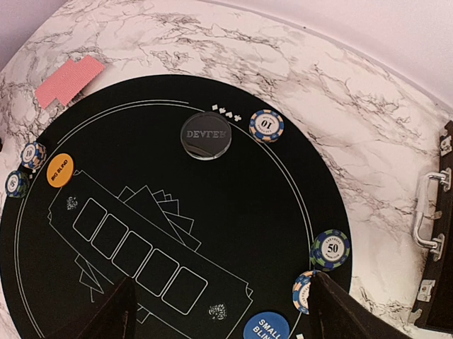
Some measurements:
- A stop to keep the orange button @ (60, 169) from being shoved away by the gripper should go on which side of the orange button @ (60, 169), right or left, in the camera's view?
- Left.
- Turning the image 90 degrees clockwise, in which half would the orange button @ (60, 169) land, top or bottom?
- Top.
- Suppose the gripper picks items starting from the bottom of the frame and working up. Which of the orange button @ (60, 169) or the blue button @ (266, 325) does it pick first?
- The blue button.
